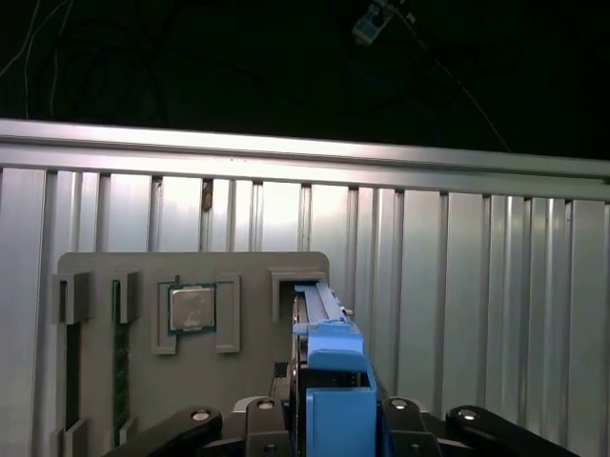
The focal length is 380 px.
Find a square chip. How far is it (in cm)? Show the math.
Position in the image: (192, 302)
Edge pixels: (191, 285), (191, 331)
Size in pixels = 331 − 285 = 46 px
Real size ≈ 3.5 cm
Depth = focal length × real size ÷ size in pixels = 380 × 3.5 ÷ 46 = 28.9 cm
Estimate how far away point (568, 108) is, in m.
1.266
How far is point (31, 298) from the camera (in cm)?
28.7
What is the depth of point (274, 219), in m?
0.310
